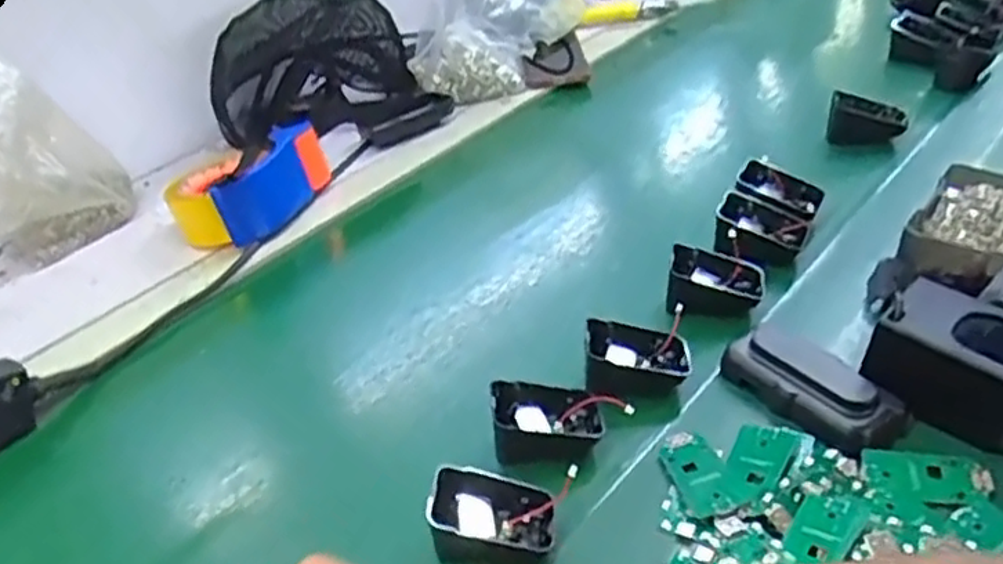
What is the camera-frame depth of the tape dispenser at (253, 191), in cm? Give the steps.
Opposite edges: (180, 230), (326, 155)
Physical size across the line of sight: about 15.9 cm
Apparent size = sqrt((326 - 180)^2 + (230 - 155)^2) = 164 px
Focal length: about 820 px
Depth = focal length * physical size / apparent size = 820 * 15.9 / 164 = 79.5 cm
